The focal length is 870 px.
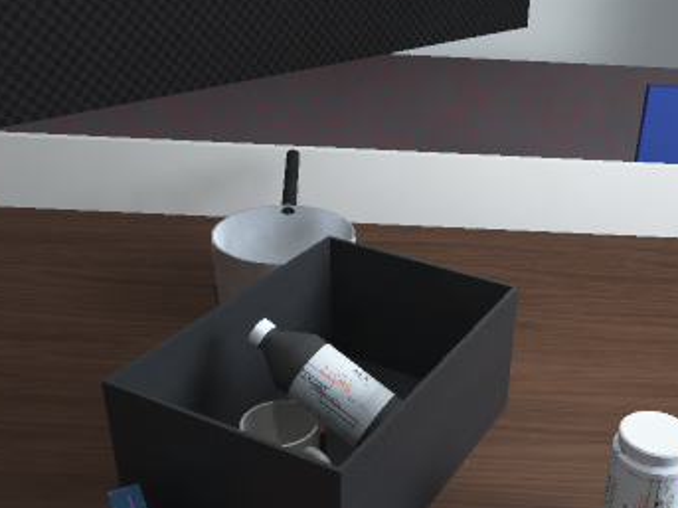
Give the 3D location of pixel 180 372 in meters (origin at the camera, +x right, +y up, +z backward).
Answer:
(-0.162, -0.123, -0.920)

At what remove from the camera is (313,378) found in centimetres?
88.0

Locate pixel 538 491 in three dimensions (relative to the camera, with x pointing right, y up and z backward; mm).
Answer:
(217, -259, -923)

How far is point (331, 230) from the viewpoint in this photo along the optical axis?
52.61 inches

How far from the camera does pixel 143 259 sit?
144.4 centimetres

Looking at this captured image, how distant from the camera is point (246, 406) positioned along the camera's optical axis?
103.8cm

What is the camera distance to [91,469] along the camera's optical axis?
97.9 cm

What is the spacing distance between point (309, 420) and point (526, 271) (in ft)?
1.949

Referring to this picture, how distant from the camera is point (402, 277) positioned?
3.523ft

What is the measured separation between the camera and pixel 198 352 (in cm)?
93.8

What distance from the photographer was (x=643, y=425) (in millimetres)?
797

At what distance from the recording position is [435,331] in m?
1.076

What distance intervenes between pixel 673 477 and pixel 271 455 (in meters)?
0.365

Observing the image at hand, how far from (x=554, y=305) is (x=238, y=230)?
0.487 metres

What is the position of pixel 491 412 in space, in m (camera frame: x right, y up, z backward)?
(0.180, -0.187, -1.017)
